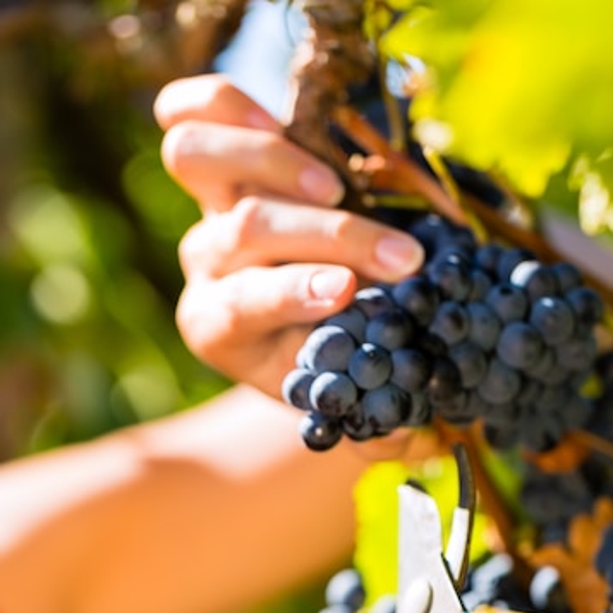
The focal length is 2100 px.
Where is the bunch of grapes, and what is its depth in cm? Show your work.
Position in the image: (452, 347)
Edges: (284, 385), (600, 316)
Size in pixels = sqrt((600 - 284)^2 + (385 - 316)^2) = 323 px
True size: about 10.9 cm
Distance = focal length * true size / size in pixels = 2100 * 10.9 / 323 = 70.9 cm
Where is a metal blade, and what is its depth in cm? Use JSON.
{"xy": [423, 567], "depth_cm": 66.7}
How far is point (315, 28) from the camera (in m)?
0.721
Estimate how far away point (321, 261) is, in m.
0.736
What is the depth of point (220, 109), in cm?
77.8
